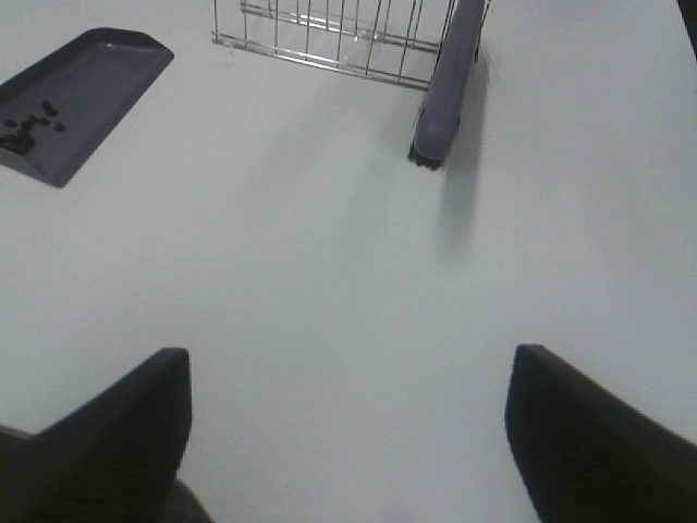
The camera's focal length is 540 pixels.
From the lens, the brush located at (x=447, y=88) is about 43.0cm away.
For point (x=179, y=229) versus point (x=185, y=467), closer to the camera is point (x=185, y=467).
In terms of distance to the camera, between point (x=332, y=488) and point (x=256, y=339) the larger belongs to point (x=256, y=339).
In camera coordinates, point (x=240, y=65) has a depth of 61.0cm.
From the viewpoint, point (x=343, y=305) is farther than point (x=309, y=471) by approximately 8.0cm.
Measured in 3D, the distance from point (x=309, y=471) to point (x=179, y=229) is 22.2cm.
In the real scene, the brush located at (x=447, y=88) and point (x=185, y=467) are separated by 32.7cm, point to point.
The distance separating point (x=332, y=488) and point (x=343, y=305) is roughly 13.3cm.
